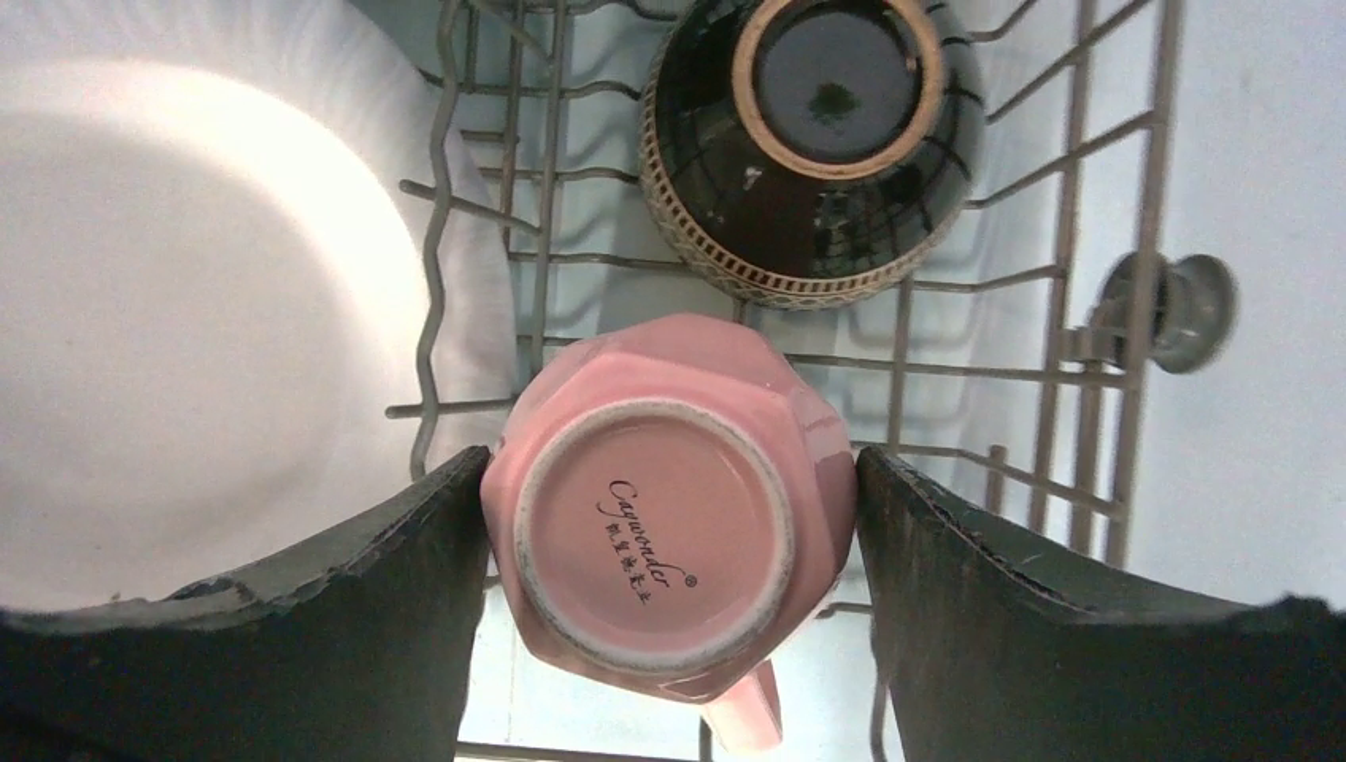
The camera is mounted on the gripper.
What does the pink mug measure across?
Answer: 0.063 meters.
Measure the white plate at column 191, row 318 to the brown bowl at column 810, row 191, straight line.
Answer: 0.154 meters.
